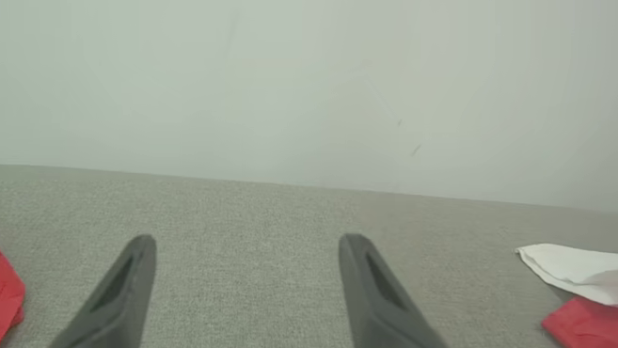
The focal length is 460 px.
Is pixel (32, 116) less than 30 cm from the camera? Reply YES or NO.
NO.
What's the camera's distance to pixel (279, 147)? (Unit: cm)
61.5 cm.
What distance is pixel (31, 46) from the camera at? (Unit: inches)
20.3 in.
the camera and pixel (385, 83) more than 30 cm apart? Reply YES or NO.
YES.
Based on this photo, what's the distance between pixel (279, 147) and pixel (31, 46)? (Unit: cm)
33.2 cm.
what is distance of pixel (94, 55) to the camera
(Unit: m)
0.532 m.
